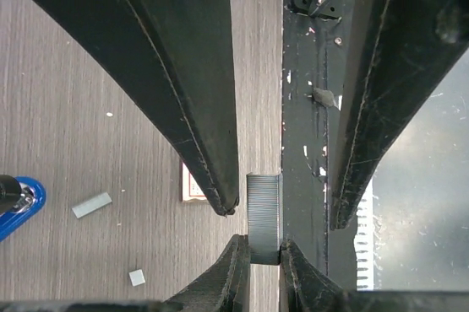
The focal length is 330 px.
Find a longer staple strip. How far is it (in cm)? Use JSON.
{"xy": [264, 186], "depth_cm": 12.5}
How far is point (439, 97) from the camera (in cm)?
48.9
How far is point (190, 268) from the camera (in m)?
0.354
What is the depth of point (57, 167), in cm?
32.1
